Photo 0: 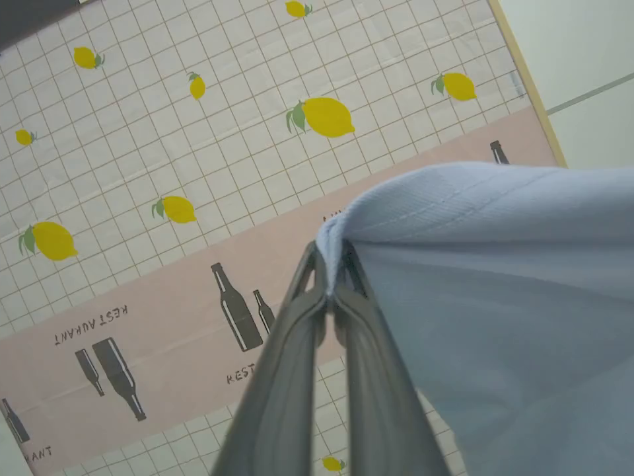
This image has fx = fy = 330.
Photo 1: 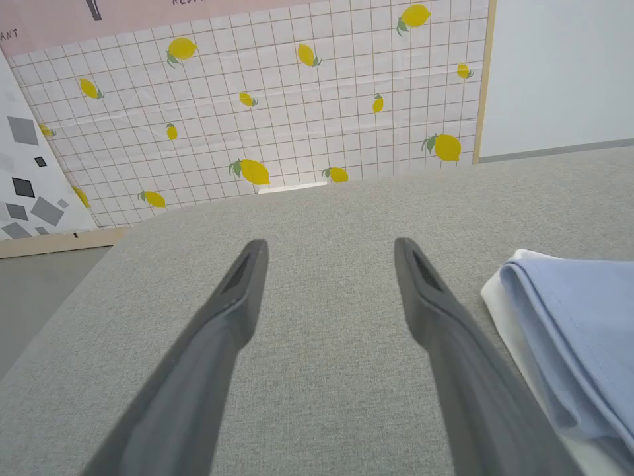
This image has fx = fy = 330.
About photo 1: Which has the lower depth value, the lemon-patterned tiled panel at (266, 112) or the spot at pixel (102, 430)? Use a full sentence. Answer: Of the lemon-patterned tiled panel at (266, 112) and the spot at pixel (102, 430), the one in front from the camera's view is the spot at pixel (102, 430).
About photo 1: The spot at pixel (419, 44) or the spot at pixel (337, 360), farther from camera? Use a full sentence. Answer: Between the spot at pixel (419, 44) and the spot at pixel (337, 360), the object deeper in the scene is the spot at pixel (419, 44).
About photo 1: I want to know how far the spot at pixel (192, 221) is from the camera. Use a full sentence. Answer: In camera coordinates, the spot at pixel (192, 221) has a depth of 17.4in.
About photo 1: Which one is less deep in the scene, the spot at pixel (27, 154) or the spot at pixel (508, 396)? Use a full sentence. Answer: Of the two, the spot at pixel (27, 154) and the spot at pixel (508, 396), the one nearest the camera is the spot at pixel (508, 396).
